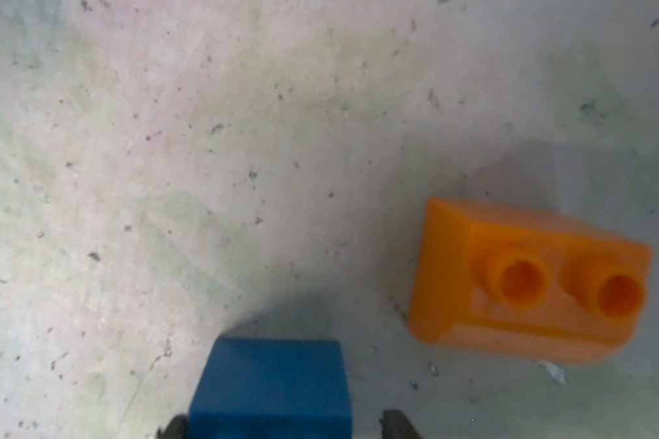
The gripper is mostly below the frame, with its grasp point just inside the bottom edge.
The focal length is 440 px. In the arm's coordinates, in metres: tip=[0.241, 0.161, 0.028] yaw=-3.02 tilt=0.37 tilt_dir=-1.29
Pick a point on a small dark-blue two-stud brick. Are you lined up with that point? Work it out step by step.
Small dark-blue two-stud brick: pixel (272, 406)
Spot straight below the gripper: (280, 433)
Offset right in the image ≈ -0.001 m
Offset up in the image ≈ 0.012 m
Image right, in the arm's axes = (cos(yaw), sin(yaw)) = (cos(-3.02), sin(-3.02)) = (-0.993, -0.121)
Image up, in the arm's axes = (-sin(yaw), cos(yaw)) = (0.121, -0.993)
Move = offset right * image right + offset up * image up = -0.001 * (-0.993, -0.121) + 0.012 * (0.121, -0.993) = (0.002, -0.012) m
Goal = tip + move = (0.241, 0.161) + (0.002, -0.012) = (0.243, 0.149) m
Length of the move = sqrt(0.002^2 + (-0.012)^2) = 0.012 m
Lined up (within 0.02 m)? 0.012 < 0.02, so yes
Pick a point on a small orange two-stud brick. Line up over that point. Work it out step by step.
Small orange two-stud brick: pixel (523, 284)
Spot straight below the gripper: (280, 433)
Offset right in the image ≈ 0.044 m
Offset up in the image ≈ 0.036 m
Image right, in the arm's axes = (cos(yaw), sin(yaw)) = (cos(-3.02), sin(-3.02)) = (-0.993, -0.121)
Image up, in the arm's axes = (-sin(yaw), cos(yaw)) = (0.121, -0.993)
Move = offset right * image right + offset up * image up = 0.044 * (-0.993, -0.121) + 0.036 * (0.121, -0.993) = (-0.039, -0.041) m
Goal = tip + move = (0.241, 0.161) + (-0.039, -0.041) = (0.202, 0.120) m
Length of the move = sqrt((-0.039)^2 + (-0.041)^2) = 0.057 m
Lined up before the move (within 0.02 m)? 0.057 >= 0.02, so no
